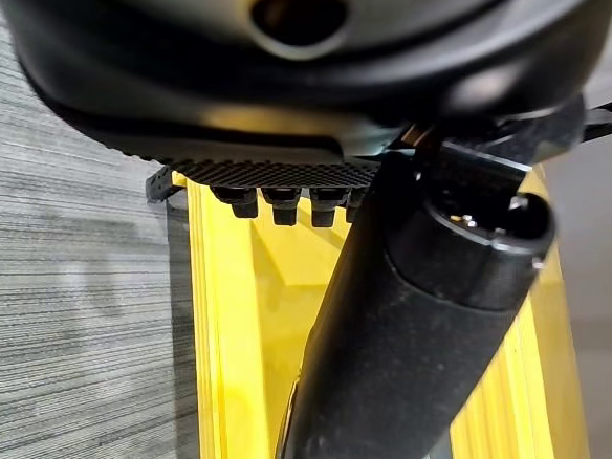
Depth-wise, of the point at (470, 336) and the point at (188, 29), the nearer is the point at (188, 29).
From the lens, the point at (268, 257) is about 22.9 in away.
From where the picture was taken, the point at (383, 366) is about 3.1 in away.
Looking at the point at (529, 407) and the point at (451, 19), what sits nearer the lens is the point at (451, 19).
